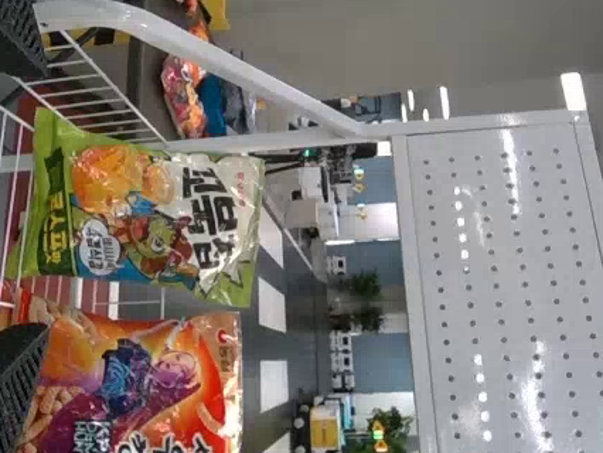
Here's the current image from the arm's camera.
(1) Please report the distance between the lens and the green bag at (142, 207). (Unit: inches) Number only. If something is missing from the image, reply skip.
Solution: 20.6
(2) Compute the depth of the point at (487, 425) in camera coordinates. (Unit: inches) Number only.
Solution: 19.8
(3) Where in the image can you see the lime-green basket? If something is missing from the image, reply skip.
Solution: skip
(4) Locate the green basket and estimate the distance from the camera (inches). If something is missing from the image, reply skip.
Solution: skip
